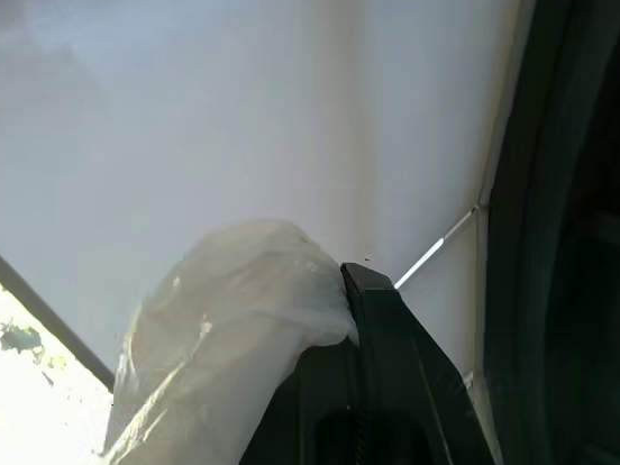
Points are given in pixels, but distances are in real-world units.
the spot at pixel x=276, y=270 to the spot at pixel x=432, y=375 dist ... 3.6cm
the spot at pixel x=274, y=334 depth (from camera) ... 7.2cm
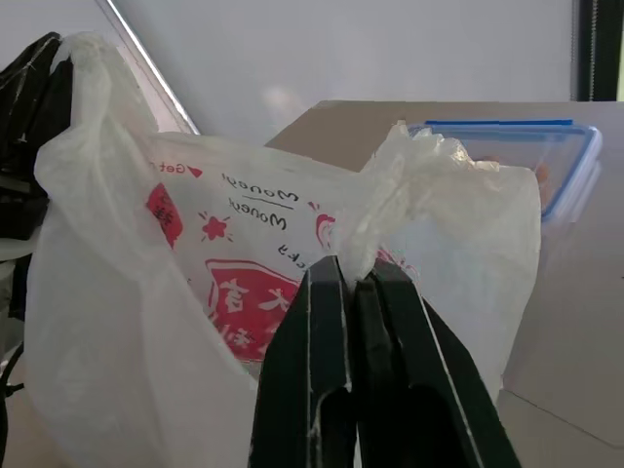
the spot at pixel x=415, y=322 to the spot at pixel x=292, y=318 dist ... 2.1cm
the spot at pixel x=435, y=170 depth (from camera) ... 10.8cm
